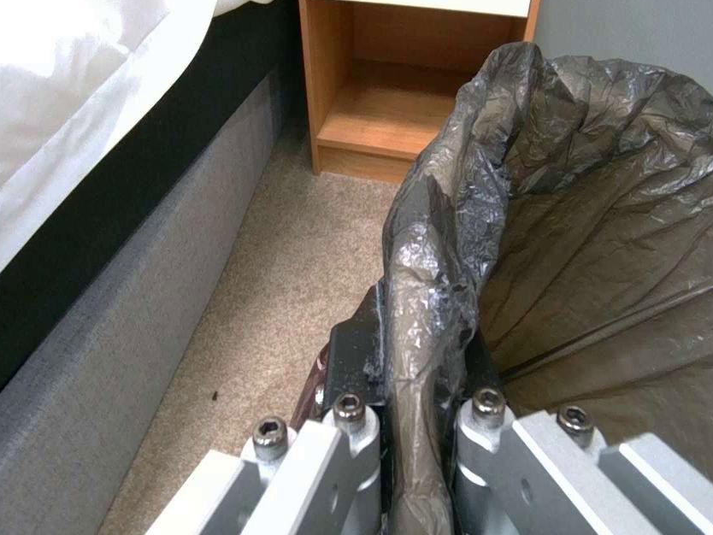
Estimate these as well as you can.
Please compare pixel 224,373 and pixel 99,436 and say which is nearer to the camera.

pixel 99,436

Could you work out the distance between pixel 99,436 and pixel 508,81? Give it in mm. A rough figure will do. Just the number.

536

how much deeper in the frame is pixel 212,164 than pixel 113,399
Give it in mm. A rough figure will do. Just the number.

167

between pixel 318,266 and pixel 508,81 which is further from camera

pixel 318,266

Estimate how far from the lens pixel 29,228 is. Give it in mm. A rough figure will do. Just the number.

352

